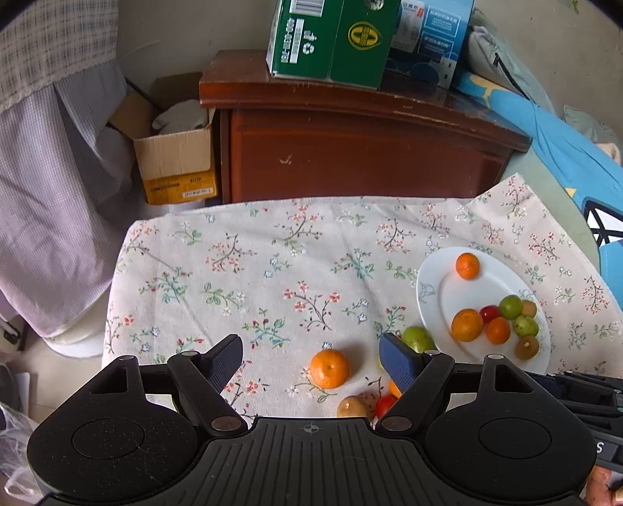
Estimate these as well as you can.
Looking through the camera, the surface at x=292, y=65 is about 0.231 metres away.
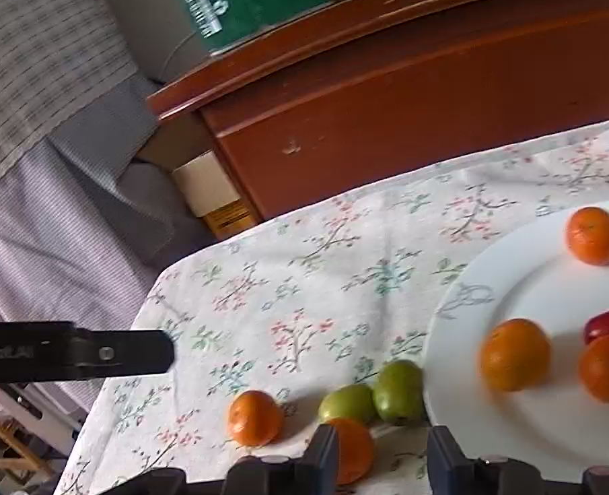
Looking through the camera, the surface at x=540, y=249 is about 0.271 metres away.
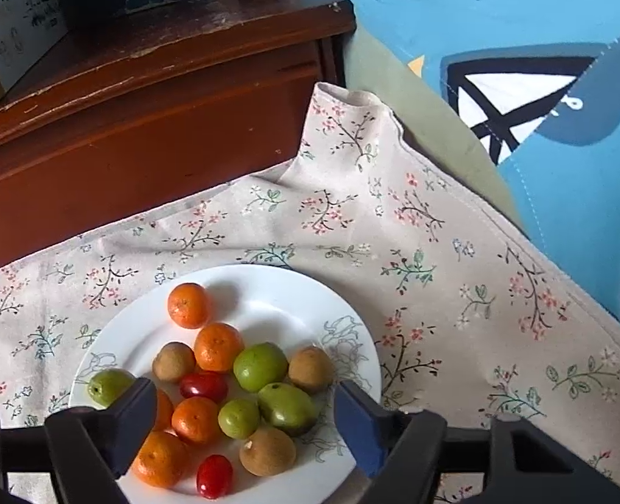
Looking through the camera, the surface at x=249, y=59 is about 0.356 metres away.
